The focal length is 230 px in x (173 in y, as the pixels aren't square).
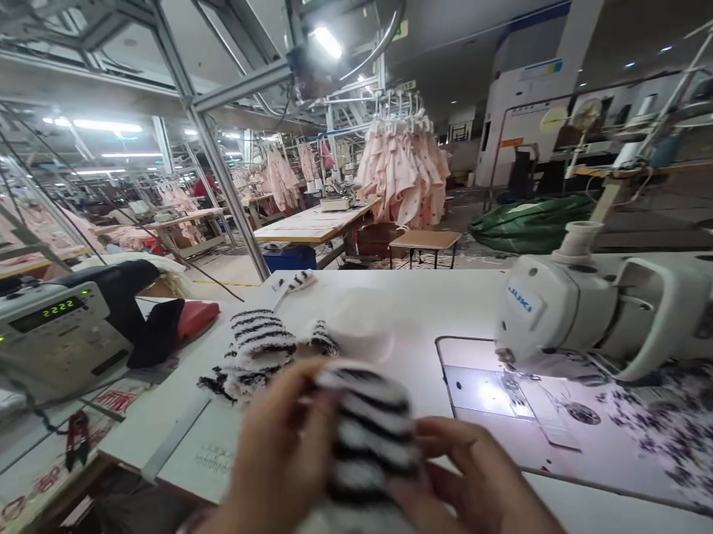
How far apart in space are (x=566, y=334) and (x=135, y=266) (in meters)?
0.652

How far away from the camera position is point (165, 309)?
44.0 centimetres

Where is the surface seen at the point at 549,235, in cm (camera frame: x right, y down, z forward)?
(157.2, -36.1, 238.9)

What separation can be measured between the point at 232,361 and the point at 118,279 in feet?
1.259

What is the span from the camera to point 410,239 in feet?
5.548

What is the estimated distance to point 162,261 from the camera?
4.881 feet

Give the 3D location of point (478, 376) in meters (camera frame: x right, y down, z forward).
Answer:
(0.145, 0.182, 0.337)

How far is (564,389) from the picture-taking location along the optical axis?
321 millimetres

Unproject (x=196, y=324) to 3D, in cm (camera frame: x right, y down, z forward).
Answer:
(-33.7, 16.4, 43.2)

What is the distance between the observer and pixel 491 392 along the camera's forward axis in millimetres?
315

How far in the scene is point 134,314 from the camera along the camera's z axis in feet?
1.313

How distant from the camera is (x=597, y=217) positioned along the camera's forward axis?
6.518ft

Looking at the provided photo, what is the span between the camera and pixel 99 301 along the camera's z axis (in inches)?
12.80

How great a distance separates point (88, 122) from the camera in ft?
4.519
